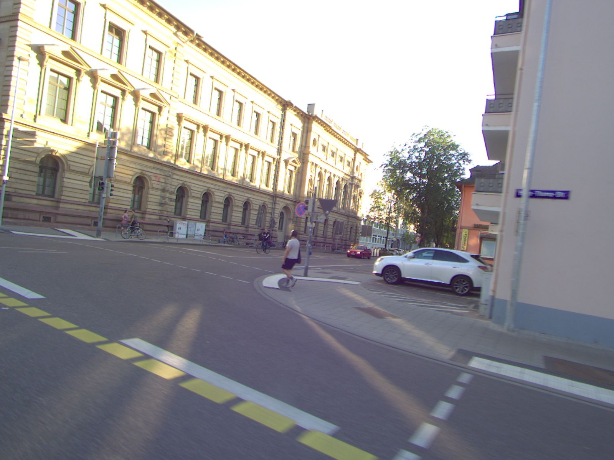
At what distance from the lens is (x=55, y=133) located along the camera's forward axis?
23079mm

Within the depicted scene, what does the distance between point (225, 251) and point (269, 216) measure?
18602 millimetres

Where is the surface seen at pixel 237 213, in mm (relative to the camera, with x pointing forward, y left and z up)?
(39434, 7134, 1652)

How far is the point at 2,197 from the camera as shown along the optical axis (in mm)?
20231

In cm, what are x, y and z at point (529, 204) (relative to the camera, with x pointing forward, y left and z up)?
(840, -499, 56)

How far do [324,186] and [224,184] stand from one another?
65.8ft

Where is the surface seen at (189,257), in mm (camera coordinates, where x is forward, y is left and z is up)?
(17650, 5437, -1221)

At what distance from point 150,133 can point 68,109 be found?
620cm

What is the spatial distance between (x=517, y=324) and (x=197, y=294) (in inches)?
288

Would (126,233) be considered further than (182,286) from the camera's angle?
Yes

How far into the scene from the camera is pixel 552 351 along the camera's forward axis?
6.95 meters

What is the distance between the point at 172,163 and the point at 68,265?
2253cm

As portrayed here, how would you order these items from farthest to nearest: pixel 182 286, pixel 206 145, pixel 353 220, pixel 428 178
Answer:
1. pixel 353 220
2. pixel 428 178
3. pixel 206 145
4. pixel 182 286

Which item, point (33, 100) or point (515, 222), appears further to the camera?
point (33, 100)

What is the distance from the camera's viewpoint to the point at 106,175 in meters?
23.1

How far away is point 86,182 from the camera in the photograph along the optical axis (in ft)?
82.6

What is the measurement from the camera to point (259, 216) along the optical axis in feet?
118

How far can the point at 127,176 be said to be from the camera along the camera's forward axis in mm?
27786

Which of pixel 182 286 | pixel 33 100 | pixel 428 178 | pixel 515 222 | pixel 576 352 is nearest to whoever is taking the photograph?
pixel 576 352

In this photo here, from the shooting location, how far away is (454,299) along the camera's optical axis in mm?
12970

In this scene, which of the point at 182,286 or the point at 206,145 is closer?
the point at 182,286

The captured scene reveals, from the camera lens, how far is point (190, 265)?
583 inches

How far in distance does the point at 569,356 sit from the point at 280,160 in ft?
132
